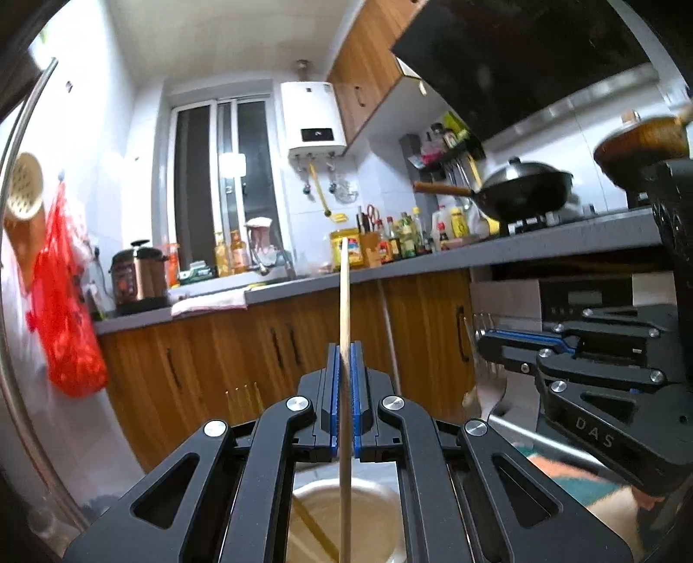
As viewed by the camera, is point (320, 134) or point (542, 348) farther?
point (320, 134)

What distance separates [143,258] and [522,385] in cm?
131.2

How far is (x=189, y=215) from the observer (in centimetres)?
142.1

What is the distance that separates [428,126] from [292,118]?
30.92 inches

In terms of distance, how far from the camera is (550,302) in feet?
1.228

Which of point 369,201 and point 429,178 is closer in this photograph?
point 429,178

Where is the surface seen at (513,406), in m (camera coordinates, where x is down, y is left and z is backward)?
(0.270, -0.374, -0.471)

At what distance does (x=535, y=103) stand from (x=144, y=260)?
64.05 inches

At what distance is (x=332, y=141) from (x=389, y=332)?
112.3 centimetres

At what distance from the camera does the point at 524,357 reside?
4.34 inches

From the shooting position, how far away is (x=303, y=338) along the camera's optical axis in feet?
3.061

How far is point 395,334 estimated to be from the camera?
100.1 centimetres

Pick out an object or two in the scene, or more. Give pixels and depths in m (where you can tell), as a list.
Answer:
- white ceramic holder (373, 494): 0.117 m
- wooden chopstick (344, 299): 0.150 m
- fork (487, 377)

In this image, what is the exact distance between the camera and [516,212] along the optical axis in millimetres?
641

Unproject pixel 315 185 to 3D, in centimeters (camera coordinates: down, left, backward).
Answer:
(-60.4, 19.0, -150.7)

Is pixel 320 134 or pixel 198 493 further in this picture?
pixel 320 134

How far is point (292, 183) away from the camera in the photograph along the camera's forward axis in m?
1.488

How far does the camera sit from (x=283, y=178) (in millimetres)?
1480
